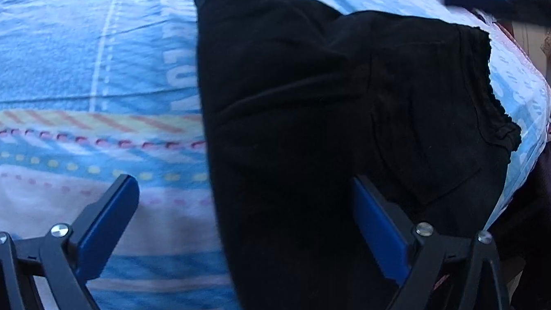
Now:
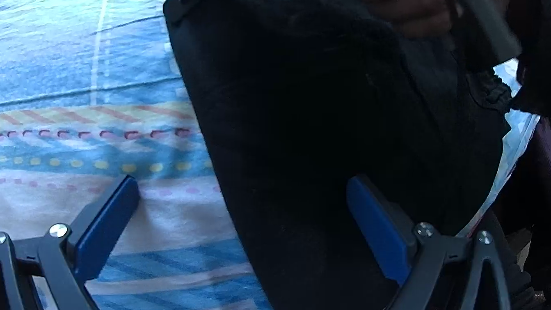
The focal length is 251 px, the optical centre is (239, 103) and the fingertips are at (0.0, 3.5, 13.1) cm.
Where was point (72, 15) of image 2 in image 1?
[79, 16]
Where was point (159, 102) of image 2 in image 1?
[154, 114]
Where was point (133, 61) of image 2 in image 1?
[133, 69]
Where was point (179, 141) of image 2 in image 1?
[169, 154]
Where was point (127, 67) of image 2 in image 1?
[127, 76]
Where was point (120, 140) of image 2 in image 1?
[113, 147]
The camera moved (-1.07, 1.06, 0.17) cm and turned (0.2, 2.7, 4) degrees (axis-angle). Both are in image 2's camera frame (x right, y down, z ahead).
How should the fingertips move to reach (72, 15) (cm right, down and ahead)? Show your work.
In image 1: (79, 16)
Lens distortion: too large to triangulate
Depth by eye ≈ 18.7 cm
Right of the camera ≈ -15.8 cm
Down from the camera ≈ -8.3 cm
From the fingertips = (right, down, depth) − fingertips = (-15.8, -8.3, 18.7) − (0.0, 3.5, 13.1) = (-15.8, -11.8, 5.6) cm
Would the fingertips close on that exact spot? no
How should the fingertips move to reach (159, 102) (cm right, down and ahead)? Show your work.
In image 1: (154, 114)
Lens distortion: too large to triangulate
Depth by eye ≈ 13.4 cm
Right of the camera = (x − centre x) × depth ÷ focal length = (159 − 239) × 13.4 ÷ 251 = -4.3 cm
Down from the camera = (y − centre y) × depth ÷ focal length = (102 − 103) × 13.4 ÷ 251 = -0.1 cm
From the fingertips = (right, down, depth) − fingertips = (-4.3, -0.1, 13.4) − (0.0, 3.5, 13.1) = (-4.3, -3.6, 0.3) cm
Would the fingertips close on that exact spot? no
